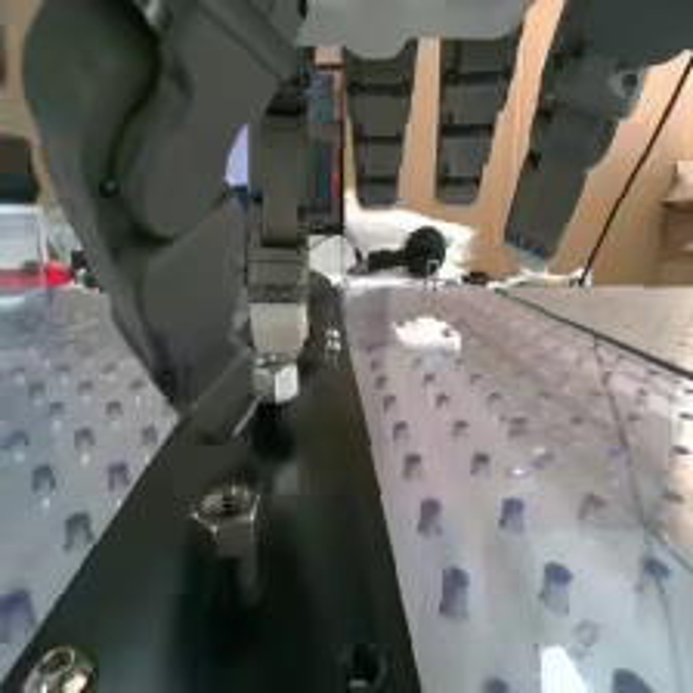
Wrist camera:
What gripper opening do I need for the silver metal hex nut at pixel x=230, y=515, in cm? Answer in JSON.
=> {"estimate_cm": 1.2}
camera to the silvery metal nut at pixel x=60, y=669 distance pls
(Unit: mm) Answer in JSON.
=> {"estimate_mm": 69}
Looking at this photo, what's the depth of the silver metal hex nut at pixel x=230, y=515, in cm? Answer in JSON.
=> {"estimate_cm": 8.3}
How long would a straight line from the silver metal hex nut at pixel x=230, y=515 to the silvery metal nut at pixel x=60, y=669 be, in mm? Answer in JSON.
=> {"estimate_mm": 32}
